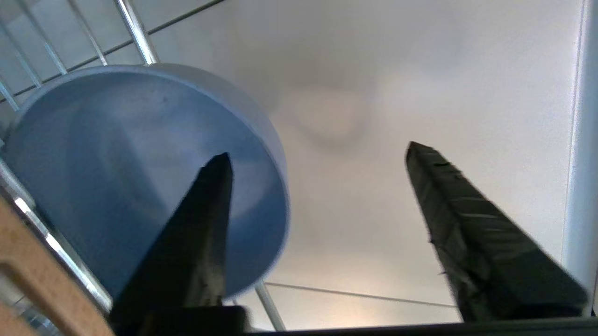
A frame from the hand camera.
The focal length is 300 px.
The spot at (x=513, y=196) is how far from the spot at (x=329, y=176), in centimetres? 13.1 centimetres
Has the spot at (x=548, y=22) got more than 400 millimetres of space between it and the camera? Nope
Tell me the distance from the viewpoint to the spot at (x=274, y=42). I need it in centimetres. 21.1 centimetres
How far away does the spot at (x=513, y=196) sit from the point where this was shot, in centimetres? 20.1 centimetres
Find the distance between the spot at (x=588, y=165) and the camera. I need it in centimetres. 17.6 centimetres
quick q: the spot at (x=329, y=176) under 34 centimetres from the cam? Yep
